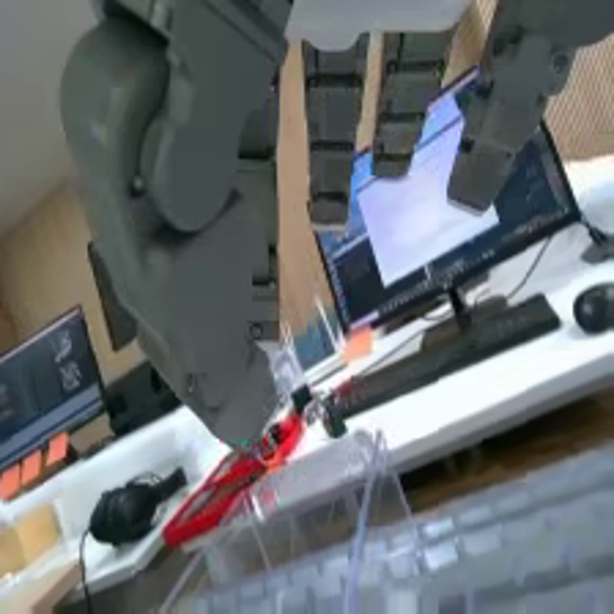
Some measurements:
Q: How far away from the viewer does point (47, 171) sit in feet? Just the number.
A: 10.2
Q: Please report the distance between the lens and point (152, 442). (Unit: feet) Just the number.
A: 3.2
Q: Estimate the distance between the camera and point (26, 423). (Unit: feet) Just the number.
A: 4.6
Q: Looking at this photo, what's the depth of point (28, 223) in feet? Just the number.
A: 11.4
Q: checking depth order, point (407, 226) or point (47, 34) nearer the camera?
A: point (407, 226)
Q: Less than 10 ft between the lens and point (574, 105)?
A: yes
Q: distance between point (574, 105) and point (26, 423) in feet? Just the number.
A: 9.2
Q: If you measured straight from point (152, 442) to point (28, 223) with a ruler, what would you get in feet? Just the number.
A: 11.4
